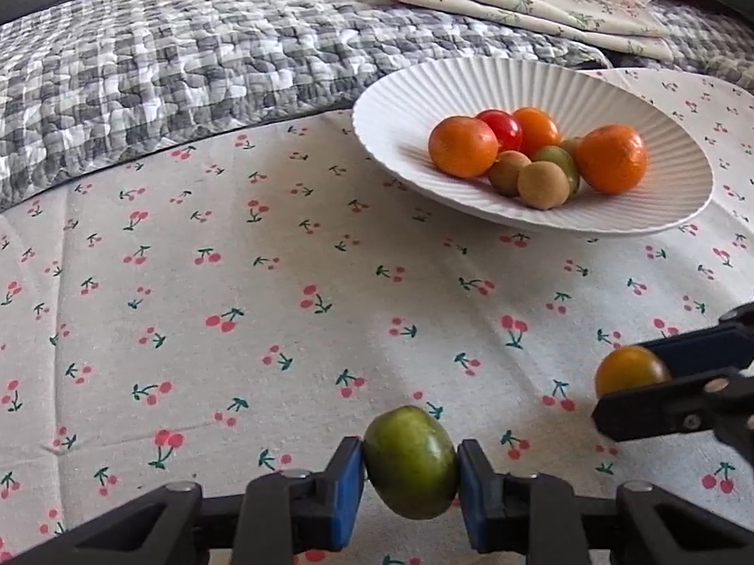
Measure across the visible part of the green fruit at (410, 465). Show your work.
Physical span ≈ 3.2 cm
Edges: (399, 408), (421, 519)
Apparent span = √((421 − 399)² + (519 − 408)²) = 113 px
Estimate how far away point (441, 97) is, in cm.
32.6
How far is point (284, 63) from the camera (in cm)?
34.0
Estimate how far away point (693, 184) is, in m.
0.258
